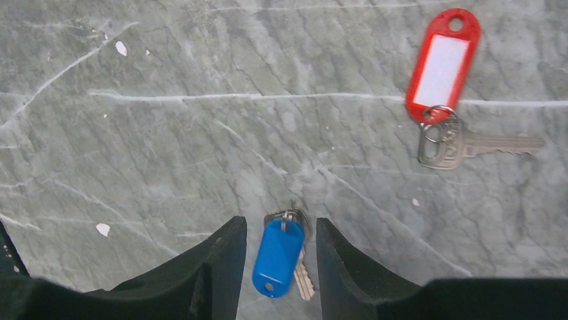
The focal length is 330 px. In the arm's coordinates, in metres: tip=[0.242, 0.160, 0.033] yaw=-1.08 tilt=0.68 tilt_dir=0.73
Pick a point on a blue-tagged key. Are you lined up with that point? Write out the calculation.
Blue-tagged key: pixel (287, 224)
Where the gripper would land if lowered straight down: (291, 207)
Error right in the picture ≈ -0.001 m
Error up in the picture ≈ -0.008 m
Picture right, in the arm's axes = (cos(yaw), sin(yaw)) = (cos(-1.08), sin(-1.08)) = (0.471, -0.882)
Picture up, in the arm's axes = (-sin(yaw), cos(yaw)) = (0.882, 0.471)
Move = error right · picture right + error up · picture up = -0.001 · (0.471, -0.882) + (-0.008) · (0.882, 0.471) = (-0.008, -0.003) m
Goal = tip + move = (0.242, 0.160) + (-0.008, -0.003) = (0.234, 0.157) m
Length of the move = √((-0.008)² + (-0.003)²) = 0.009 m
Lined up (within 0.02 m)? 0.009 < 0.02, so yes
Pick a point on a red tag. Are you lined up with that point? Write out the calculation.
Red tag: pixel (446, 55)
Where the gripper would land if lowered straight down: (291, 207)
Error right in the picture ≈ 0.070 m
Error up in the picture ≈ 0.073 m
Picture right, in the arm's axes = (cos(yaw), sin(yaw)) = (cos(-1.08), sin(-1.08)) = (0.471, -0.882)
Picture up, in the arm's axes = (-sin(yaw), cos(yaw)) = (0.882, 0.471)
Move = error right · picture right + error up · picture up = 0.070 · (0.471, -0.882) + 0.073 · (0.882, 0.471) = (0.097, -0.027) m
Goal = tip + move = (0.242, 0.160) + (0.097, -0.027) = (0.339, 0.133) m
Length of the move = √(0.097² + (-0.027)²) = 0.101 m
Lined up (within 0.02 m)? 0.101 ≥ 0.02, so no
